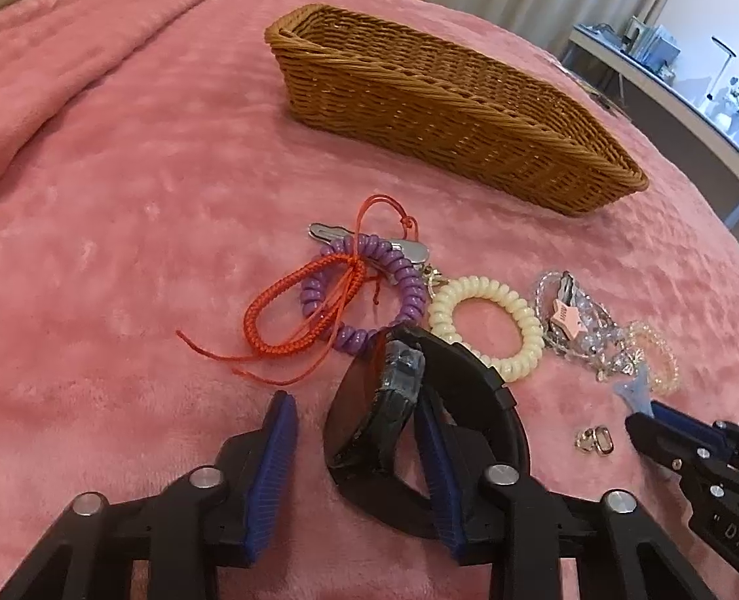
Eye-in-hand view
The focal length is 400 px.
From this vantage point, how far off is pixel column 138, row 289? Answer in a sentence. Its depth is about 132 mm.
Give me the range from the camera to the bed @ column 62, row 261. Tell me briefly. 126 mm, roughly.
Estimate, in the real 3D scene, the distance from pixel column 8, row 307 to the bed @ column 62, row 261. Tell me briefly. About 31 mm apart.
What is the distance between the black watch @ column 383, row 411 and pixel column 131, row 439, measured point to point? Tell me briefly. approx 75 mm
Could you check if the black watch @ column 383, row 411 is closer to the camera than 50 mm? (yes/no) no
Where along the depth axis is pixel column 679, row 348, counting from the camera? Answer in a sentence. The depth is 225 mm.
